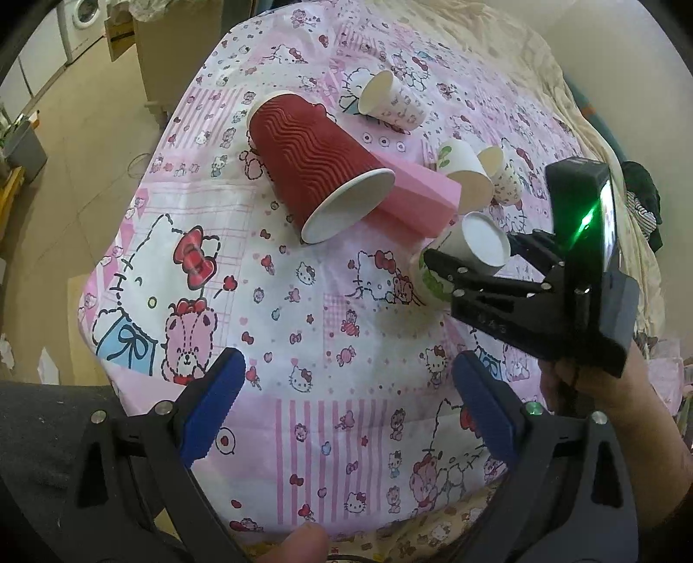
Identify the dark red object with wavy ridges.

It is a ridged paper cup lying on its side.

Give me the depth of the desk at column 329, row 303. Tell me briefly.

The desk at column 329, row 303 sits about 8.5 inches away.

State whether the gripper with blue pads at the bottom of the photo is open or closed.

Open

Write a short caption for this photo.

Paper cups lie on a pink Hello Kitty cloth while a hand-held black gripper grasps one of them.

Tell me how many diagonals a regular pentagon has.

A regular pentagon has five diagonals.

